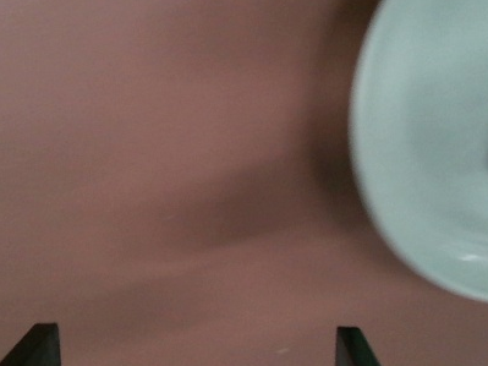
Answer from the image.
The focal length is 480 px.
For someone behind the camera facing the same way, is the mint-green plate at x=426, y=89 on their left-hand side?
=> no
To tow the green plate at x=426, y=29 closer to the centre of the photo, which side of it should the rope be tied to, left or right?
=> left
